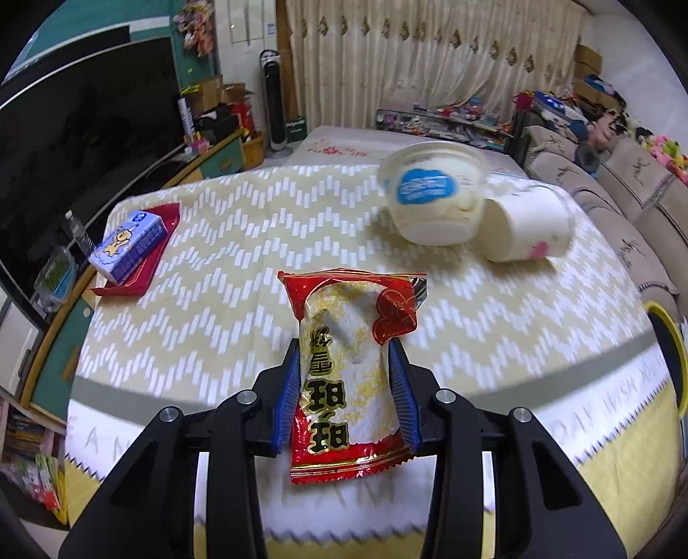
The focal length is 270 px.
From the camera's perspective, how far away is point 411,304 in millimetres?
126

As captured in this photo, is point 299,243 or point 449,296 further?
point 299,243

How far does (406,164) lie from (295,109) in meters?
2.576

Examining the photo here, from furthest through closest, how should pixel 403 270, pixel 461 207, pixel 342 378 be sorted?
pixel 403 270, pixel 461 207, pixel 342 378

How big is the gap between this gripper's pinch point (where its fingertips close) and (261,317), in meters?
0.065

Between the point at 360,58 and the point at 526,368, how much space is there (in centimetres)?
270.0

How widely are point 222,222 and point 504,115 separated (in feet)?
9.496

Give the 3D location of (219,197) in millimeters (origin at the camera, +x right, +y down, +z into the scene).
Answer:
(-123, -87, 237)

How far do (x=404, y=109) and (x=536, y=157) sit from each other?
1.312 meters

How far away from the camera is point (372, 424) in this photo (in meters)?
0.099

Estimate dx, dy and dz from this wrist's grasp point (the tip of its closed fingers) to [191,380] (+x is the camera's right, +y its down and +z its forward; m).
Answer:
(-0.092, 0.025, 0.006)

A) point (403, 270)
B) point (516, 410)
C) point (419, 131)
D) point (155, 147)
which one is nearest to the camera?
point (516, 410)

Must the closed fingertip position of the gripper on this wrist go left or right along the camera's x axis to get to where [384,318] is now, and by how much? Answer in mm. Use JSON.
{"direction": "right", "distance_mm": 20}

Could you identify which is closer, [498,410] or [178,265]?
[498,410]

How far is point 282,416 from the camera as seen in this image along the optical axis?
2.88 inches

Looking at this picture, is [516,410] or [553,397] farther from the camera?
[553,397]

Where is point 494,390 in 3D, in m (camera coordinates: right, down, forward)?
(0.093, 0.065, 0.132)

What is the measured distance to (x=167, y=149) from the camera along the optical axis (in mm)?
1236

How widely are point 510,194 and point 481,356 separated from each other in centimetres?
13.3

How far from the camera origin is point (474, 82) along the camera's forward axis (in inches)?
68.33

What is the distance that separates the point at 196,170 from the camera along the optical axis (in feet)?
4.176

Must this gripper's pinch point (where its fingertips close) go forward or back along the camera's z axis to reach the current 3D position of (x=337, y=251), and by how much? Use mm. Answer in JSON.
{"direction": "forward", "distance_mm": 74}

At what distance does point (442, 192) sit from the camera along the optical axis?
6.05 inches

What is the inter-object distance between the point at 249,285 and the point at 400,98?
269.8 cm

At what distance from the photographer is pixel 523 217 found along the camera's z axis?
0.542 feet

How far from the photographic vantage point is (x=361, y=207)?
0.233m

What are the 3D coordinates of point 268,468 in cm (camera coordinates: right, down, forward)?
(-3.7, 9.4, 10.7)
